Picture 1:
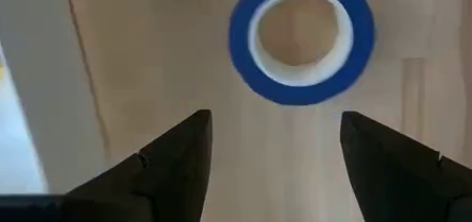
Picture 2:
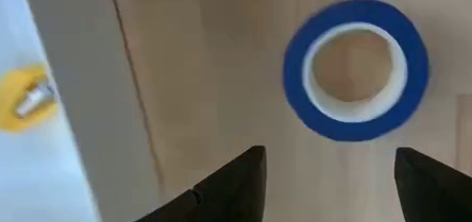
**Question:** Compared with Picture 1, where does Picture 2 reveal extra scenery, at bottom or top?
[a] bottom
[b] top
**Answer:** b

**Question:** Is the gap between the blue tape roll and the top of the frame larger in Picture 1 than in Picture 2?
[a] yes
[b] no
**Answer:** b

